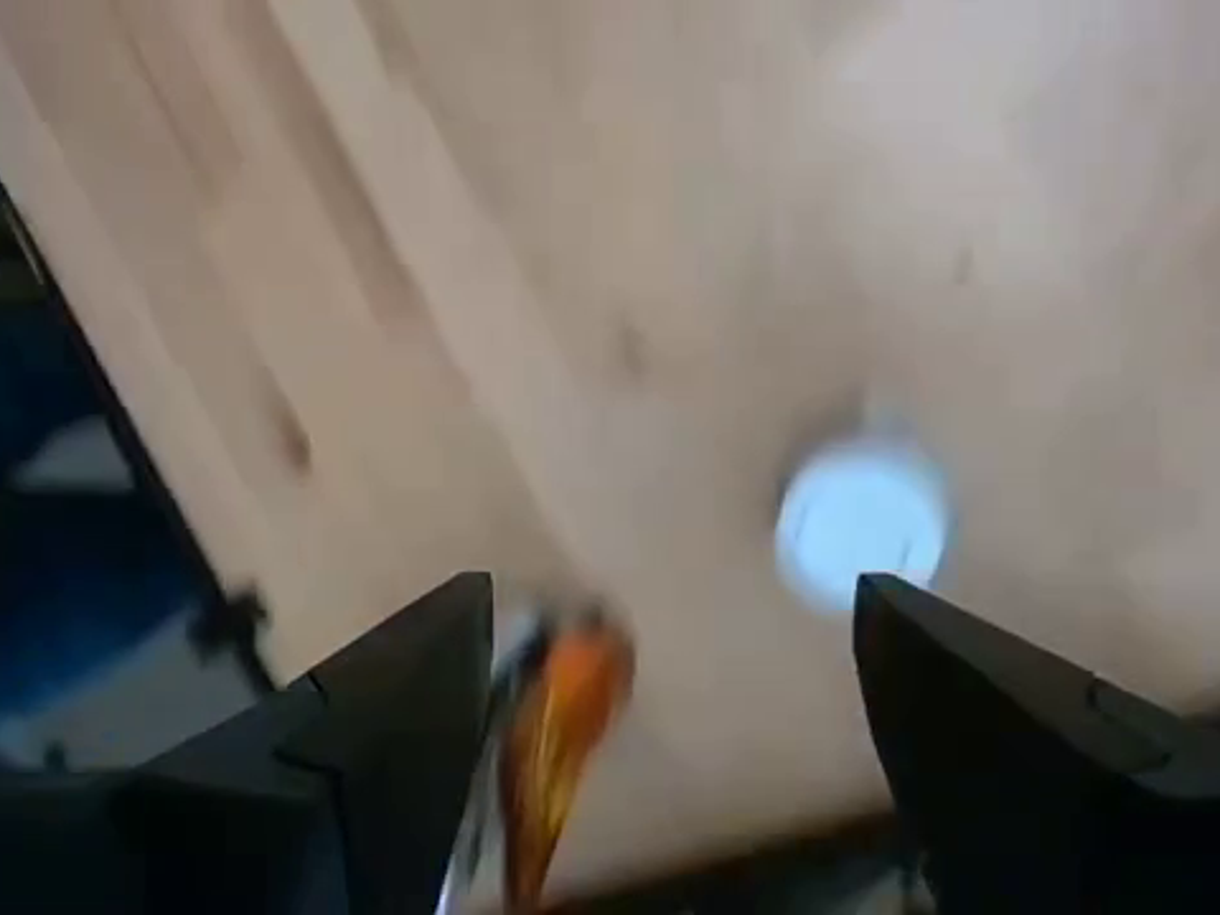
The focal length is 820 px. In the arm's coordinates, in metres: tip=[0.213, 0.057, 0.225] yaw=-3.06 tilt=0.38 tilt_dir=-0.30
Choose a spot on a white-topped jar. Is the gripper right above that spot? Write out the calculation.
White-topped jar: pixel (860, 519)
Where the gripper would land: (828, 388)
Error right in the picture ~ 0.018 m
Error up in the picture ~ -0.023 m
Picture right, in the arm's axes = (cos(yaw), sin(yaw)) = (cos(-3.06), sin(-3.06)) = (-0.997, -0.082)
Picture up, in the arm's axes = (-sin(yaw), cos(yaw)) = (0.082, -0.997)
Move = error right * picture right + error up * picture up = 0.018 * (-0.997, -0.082) + (-0.023) * (0.082, -0.997) = (-0.020, 0.021) m
Target = tip + move = (0.213, 0.057) + (-0.020, 0.021) = (0.193, 0.078) m
Distance to move = sqrt((-0.020)**2 + 0.021**2) = 0.029 m
Lined up (within 0.02 m)? 0.029 >= 0.02, so no
